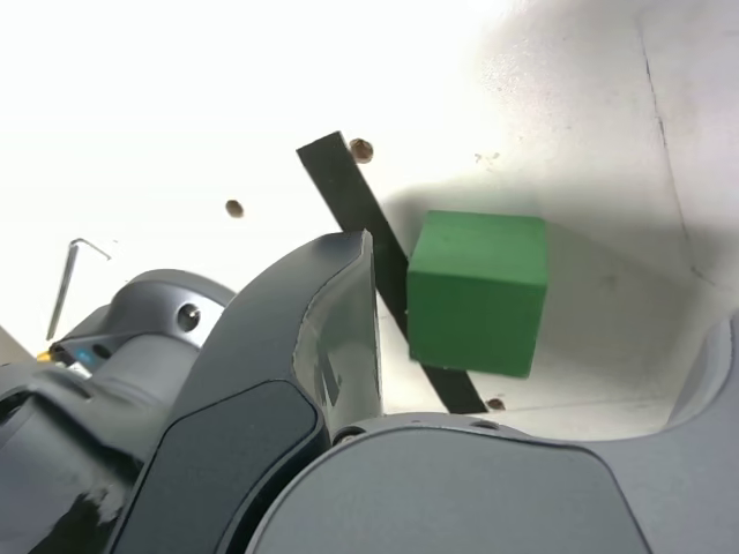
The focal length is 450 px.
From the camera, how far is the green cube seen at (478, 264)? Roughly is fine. Approximately 13 cm.
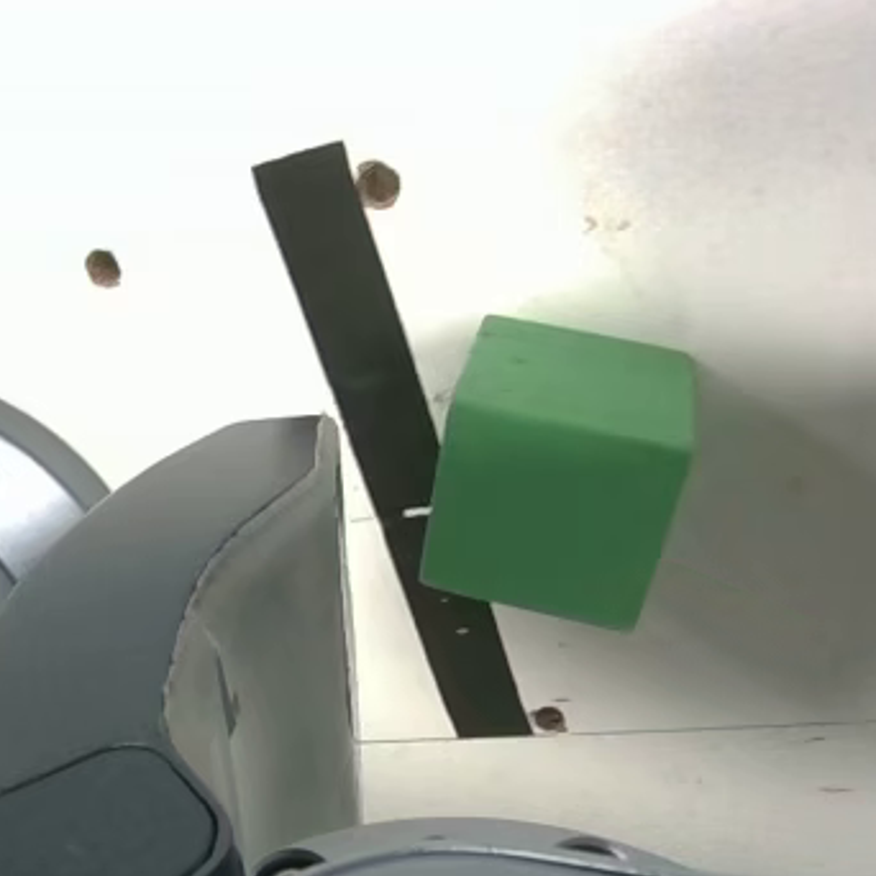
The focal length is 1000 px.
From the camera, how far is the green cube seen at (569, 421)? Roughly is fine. Approximately 16 cm.
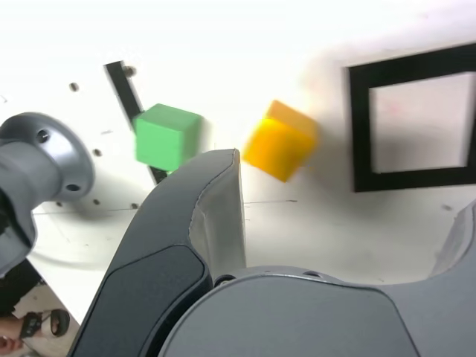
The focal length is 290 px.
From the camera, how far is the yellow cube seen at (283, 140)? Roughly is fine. Approximately 20 cm.
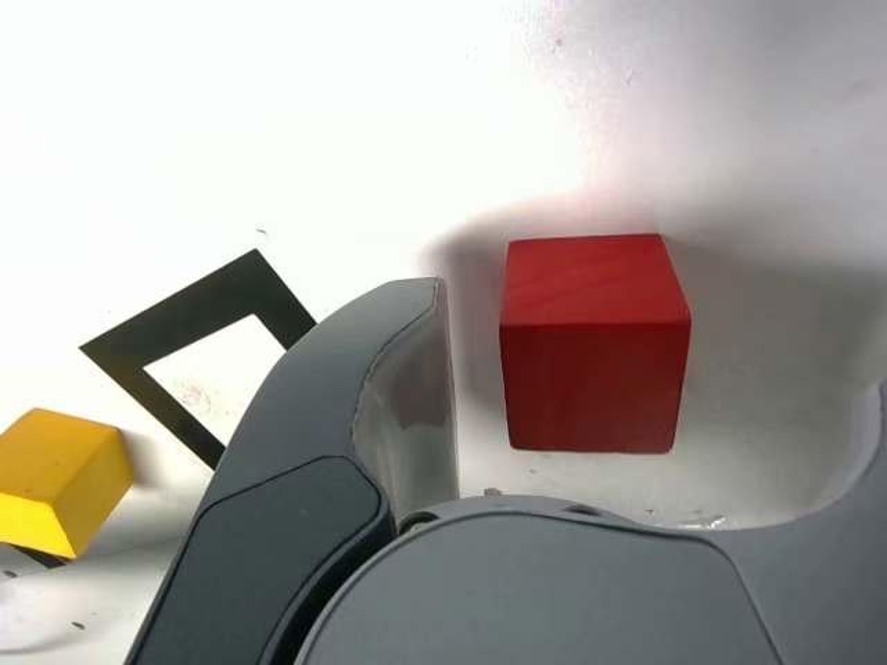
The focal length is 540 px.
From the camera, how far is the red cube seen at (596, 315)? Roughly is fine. Approximately 12 cm.
